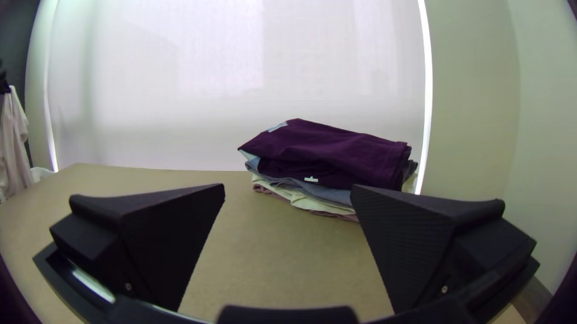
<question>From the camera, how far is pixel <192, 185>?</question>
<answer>0.451 m</answer>
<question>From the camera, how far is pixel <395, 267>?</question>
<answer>0.061 m</answer>
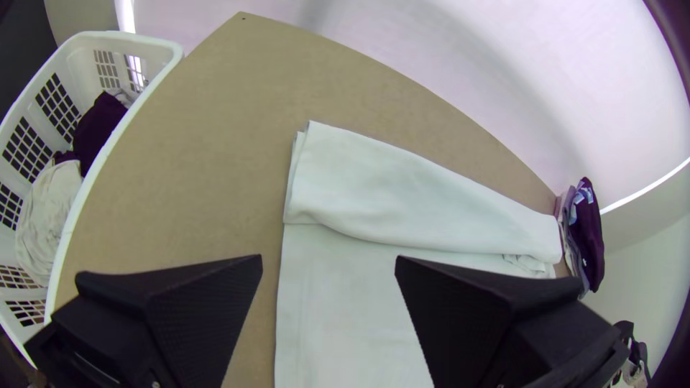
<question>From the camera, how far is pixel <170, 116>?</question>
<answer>0.249 m</answer>
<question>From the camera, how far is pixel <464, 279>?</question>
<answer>0.063 m</answer>
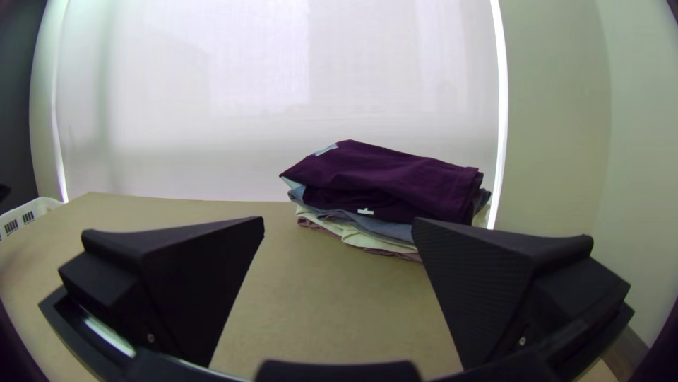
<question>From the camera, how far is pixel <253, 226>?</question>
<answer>0.092 m</answer>
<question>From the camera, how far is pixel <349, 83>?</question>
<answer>0.597 m</answer>
